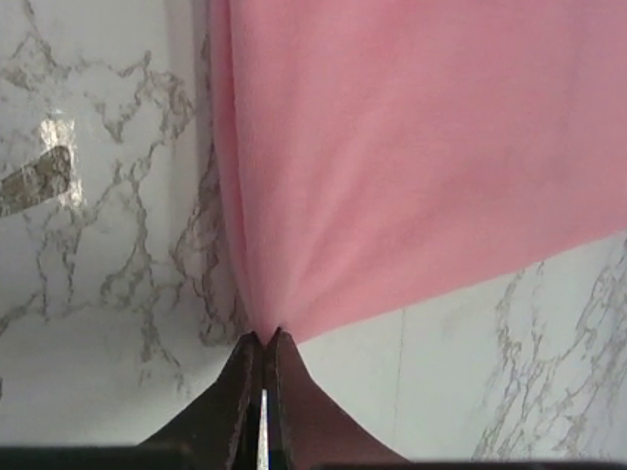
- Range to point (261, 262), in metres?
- Point (261, 262) sits about 0.143 metres away.
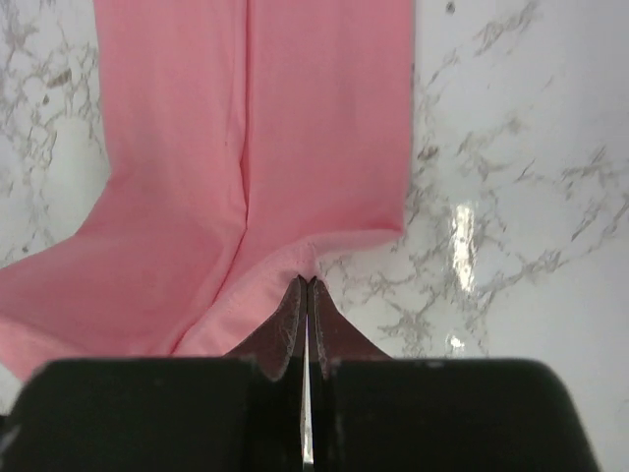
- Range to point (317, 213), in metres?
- Point (317, 213) sits about 0.252 metres away.
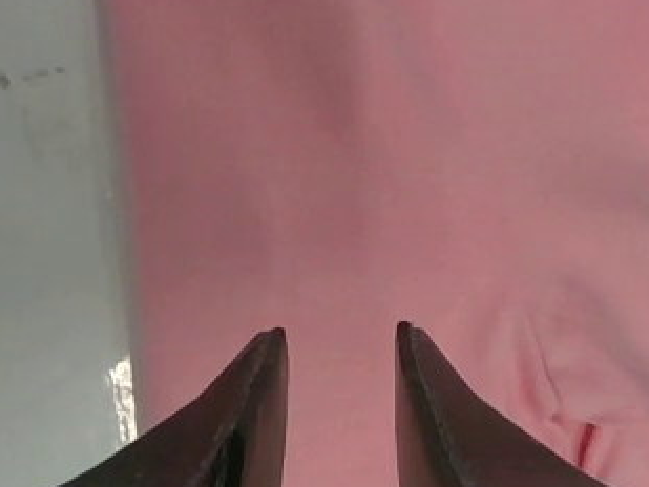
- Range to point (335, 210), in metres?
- Point (335, 210) sits about 0.191 metres away.
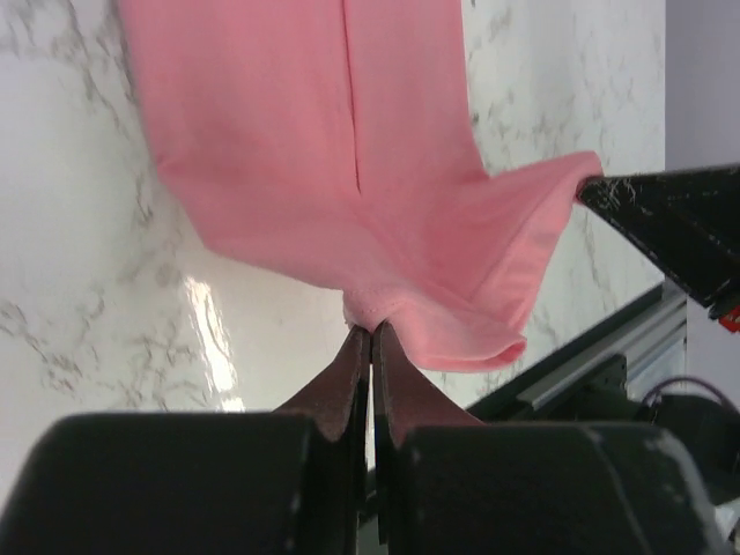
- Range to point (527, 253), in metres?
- Point (527, 253) sits about 0.234 metres away.
